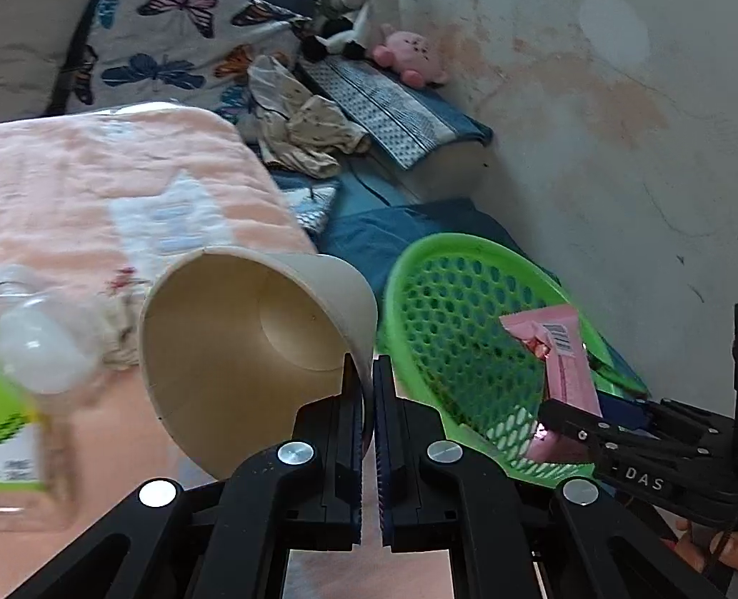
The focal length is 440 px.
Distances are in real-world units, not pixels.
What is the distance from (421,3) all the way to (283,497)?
1358 millimetres

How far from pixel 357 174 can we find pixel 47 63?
2.728ft

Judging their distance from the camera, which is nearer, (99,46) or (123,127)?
(123,127)

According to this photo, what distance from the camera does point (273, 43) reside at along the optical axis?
1.025 meters

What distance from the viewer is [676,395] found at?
82.7cm

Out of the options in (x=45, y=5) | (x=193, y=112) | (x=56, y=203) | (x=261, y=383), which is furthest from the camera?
(x=45, y=5)

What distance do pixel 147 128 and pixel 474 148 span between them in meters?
0.831

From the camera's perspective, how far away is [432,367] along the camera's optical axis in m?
0.564

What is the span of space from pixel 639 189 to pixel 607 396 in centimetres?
74.8

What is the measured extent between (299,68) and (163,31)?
1.460 feet

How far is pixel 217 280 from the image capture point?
0.142m

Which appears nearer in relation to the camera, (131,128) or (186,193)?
(186,193)

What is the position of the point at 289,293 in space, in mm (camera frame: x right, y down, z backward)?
(-30, -2, -164)

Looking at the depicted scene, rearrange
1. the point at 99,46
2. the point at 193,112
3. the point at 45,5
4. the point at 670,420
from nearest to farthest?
the point at 670,420
the point at 193,112
the point at 45,5
the point at 99,46

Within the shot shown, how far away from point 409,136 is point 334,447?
98.6 centimetres

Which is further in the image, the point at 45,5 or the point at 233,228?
the point at 45,5

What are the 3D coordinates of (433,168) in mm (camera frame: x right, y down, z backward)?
(153, -307, -995)

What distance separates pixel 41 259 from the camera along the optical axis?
26.5cm

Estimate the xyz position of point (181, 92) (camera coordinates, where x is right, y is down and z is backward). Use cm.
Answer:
(-45.2, -48.8, -90.0)

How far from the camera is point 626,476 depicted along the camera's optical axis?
173 mm

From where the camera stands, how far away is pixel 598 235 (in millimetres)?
908

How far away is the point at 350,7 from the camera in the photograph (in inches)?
42.32

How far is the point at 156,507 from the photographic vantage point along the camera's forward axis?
0.064 m
